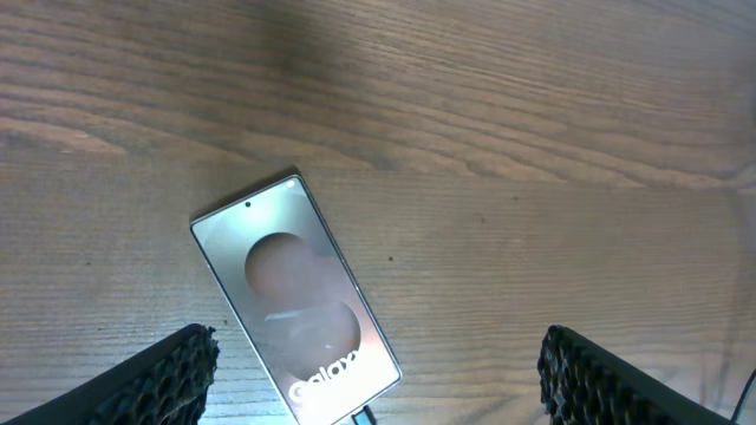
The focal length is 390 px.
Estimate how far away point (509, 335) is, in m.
0.32
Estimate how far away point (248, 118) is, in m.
0.27
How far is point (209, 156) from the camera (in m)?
0.26
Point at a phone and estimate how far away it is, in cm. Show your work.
Location: (266, 242)
Edge pixels: (245, 331), (352, 276)
Size in pixels = √((352 − 245)² + (331 − 276)²) = 120 px
Real size ≈ 8.1 cm
Distance = focal length × real size / size in pixels = 390 × 8.1 / 120 = 26.3 cm
